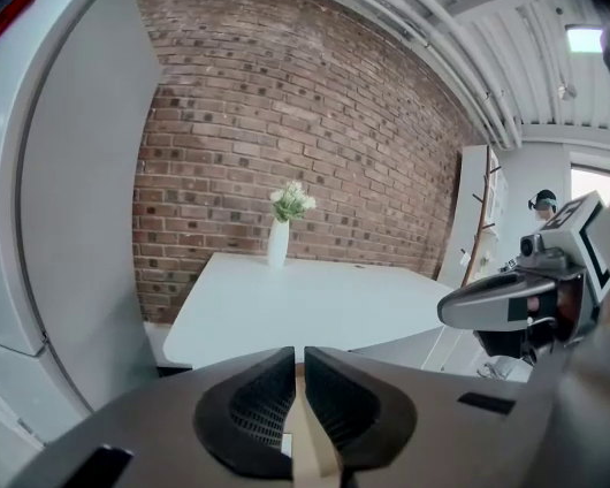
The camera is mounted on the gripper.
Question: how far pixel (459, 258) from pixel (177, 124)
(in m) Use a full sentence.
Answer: The distance of pixel (459, 258) from pixel (177, 124) is about 2.071m.

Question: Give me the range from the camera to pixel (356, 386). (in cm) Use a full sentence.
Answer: Pixel (356, 386) sits 5.6cm from the camera.

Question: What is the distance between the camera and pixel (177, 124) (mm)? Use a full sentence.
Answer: The distance from the camera to pixel (177, 124) is 562mm.

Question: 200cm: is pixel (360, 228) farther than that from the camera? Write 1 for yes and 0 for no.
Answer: 0

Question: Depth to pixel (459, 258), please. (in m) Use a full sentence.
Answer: In camera coordinates, pixel (459, 258) has a depth of 1.221m.

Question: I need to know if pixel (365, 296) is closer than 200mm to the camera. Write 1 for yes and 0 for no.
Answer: 0

